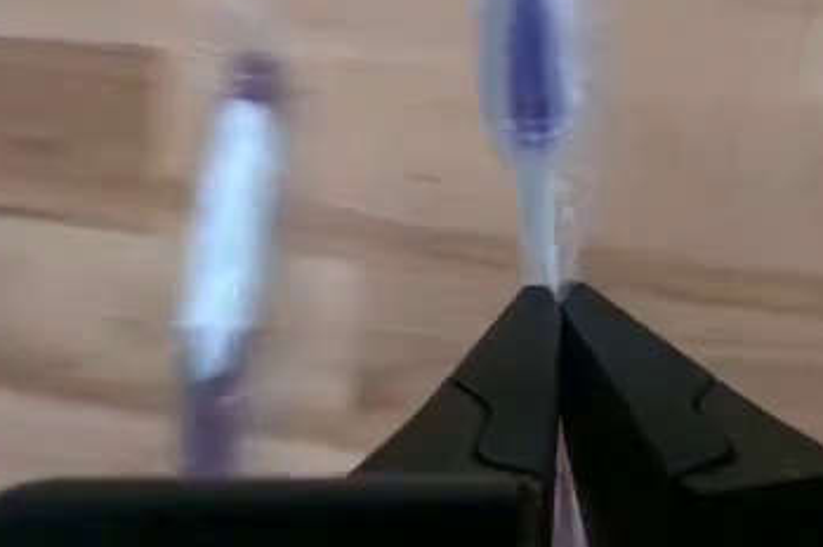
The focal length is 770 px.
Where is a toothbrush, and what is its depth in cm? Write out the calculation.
Location: (229, 258)
Endpoints: (188, 257), (269, 270)
Span in the image = sqrt((269 - 188)**2 + (270 - 257)**2) = 82 px
Real span ~ 1.9 cm
Distance from the camera = focal length * real span / span in the image = 770 * 1.9 / 82 = 17.8 cm
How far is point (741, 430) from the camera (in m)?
0.064
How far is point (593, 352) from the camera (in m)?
0.082
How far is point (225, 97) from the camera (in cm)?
16.7
